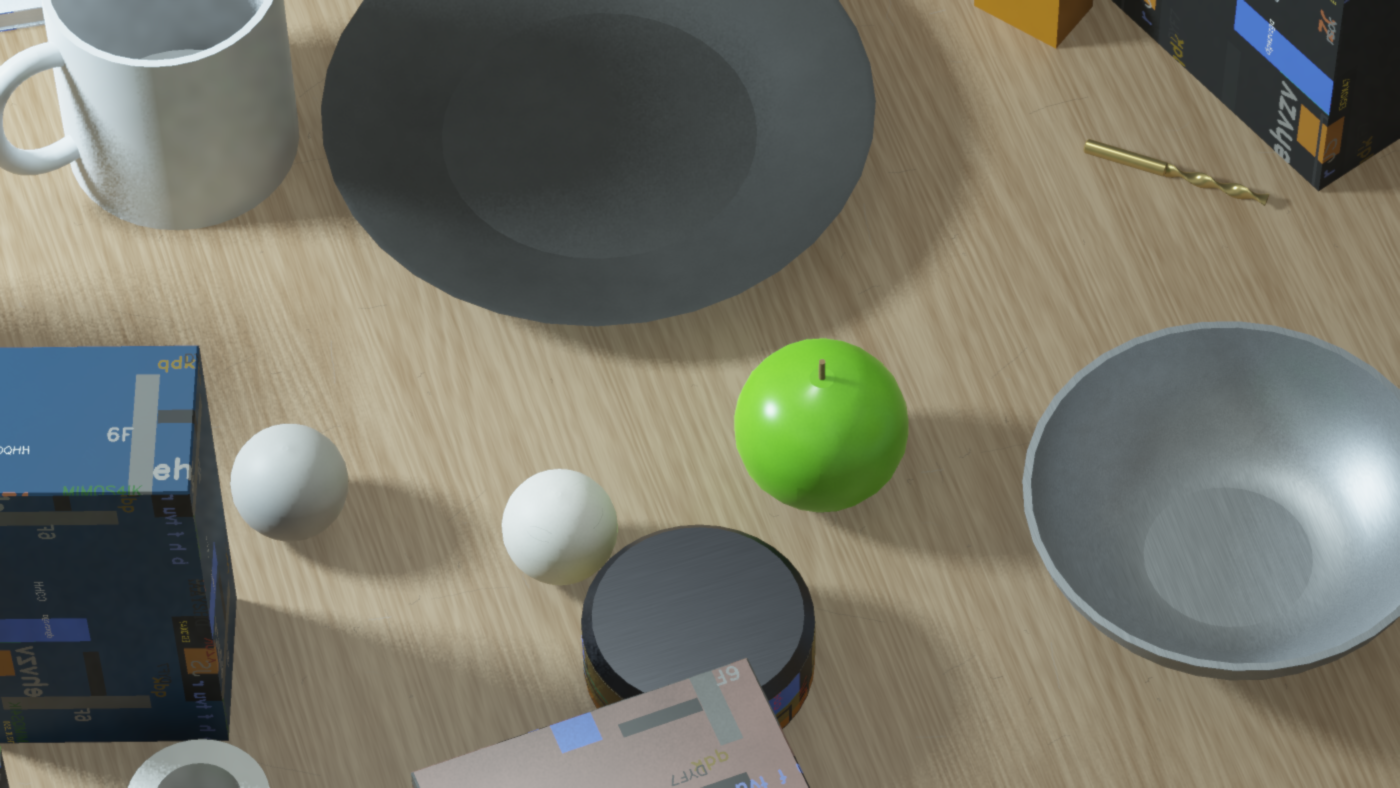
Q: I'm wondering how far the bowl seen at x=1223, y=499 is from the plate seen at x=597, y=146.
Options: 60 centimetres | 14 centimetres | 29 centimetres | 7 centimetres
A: 29 centimetres
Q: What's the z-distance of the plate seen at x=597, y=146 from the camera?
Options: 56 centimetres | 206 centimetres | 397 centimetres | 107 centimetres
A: 206 centimetres
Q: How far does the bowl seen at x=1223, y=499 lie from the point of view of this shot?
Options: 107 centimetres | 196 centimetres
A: 196 centimetres
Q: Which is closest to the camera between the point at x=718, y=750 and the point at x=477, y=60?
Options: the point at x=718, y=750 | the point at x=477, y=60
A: the point at x=718, y=750
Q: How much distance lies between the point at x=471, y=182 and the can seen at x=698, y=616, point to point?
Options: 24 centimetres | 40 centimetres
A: 24 centimetres
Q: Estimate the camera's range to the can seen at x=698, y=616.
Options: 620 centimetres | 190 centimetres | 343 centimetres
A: 190 centimetres
